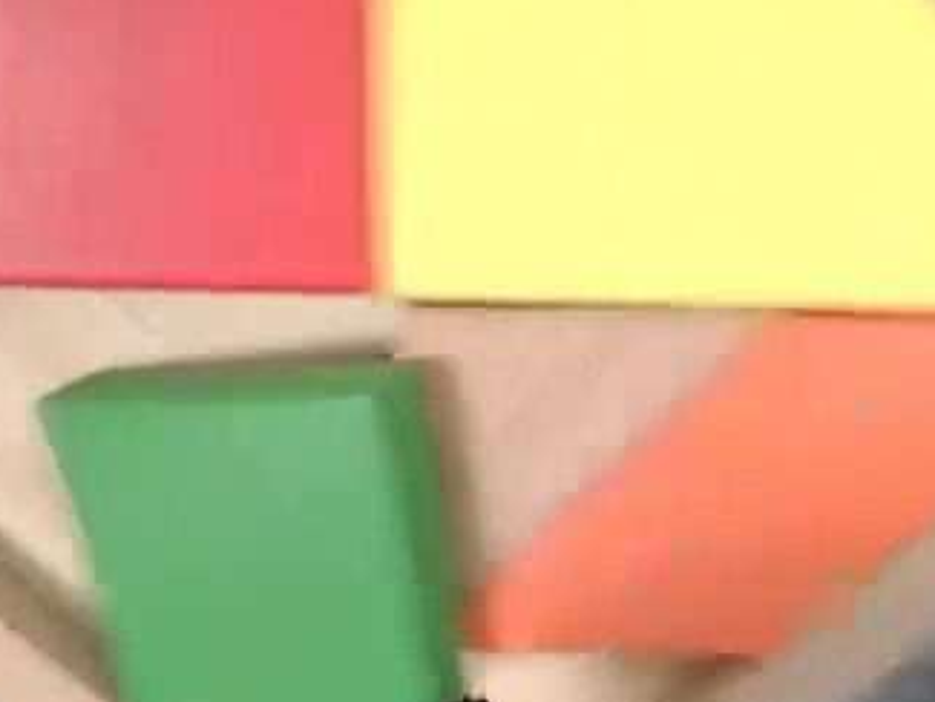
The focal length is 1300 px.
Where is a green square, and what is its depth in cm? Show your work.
Position in the image: (251, 542)
Edge pixels: (97, 572), (446, 531)
Apparent size = √((446 − 97)² + (572 − 531)²) = 351 px
Real size ≈ 3.5 cm
Depth = focal length × real size ÷ apparent size = 1300 × 3.5 ÷ 351 = 13.0 cm
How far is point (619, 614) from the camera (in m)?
0.137
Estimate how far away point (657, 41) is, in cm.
11.2
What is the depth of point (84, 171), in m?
0.116
